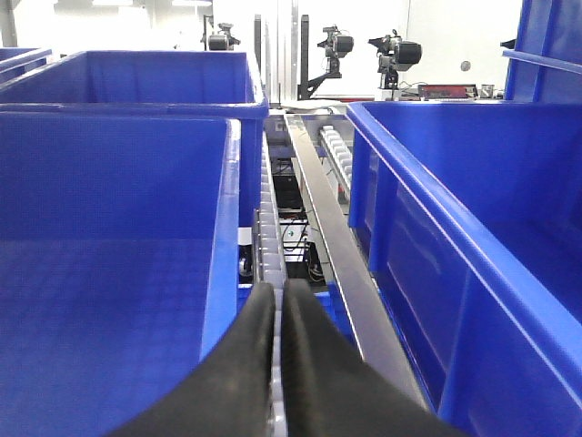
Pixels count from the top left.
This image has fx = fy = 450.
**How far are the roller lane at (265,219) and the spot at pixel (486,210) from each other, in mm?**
They're about 306 mm apart.

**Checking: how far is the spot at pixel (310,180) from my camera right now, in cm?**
Approximately 68.3 cm.

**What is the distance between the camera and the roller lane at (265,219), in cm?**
Roughly 64.7 cm.

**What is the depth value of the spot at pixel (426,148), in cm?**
The spot at pixel (426,148) sits about 57.9 cm away.

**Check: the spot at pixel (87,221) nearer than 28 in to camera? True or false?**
true

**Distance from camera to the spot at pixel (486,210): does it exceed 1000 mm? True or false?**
false

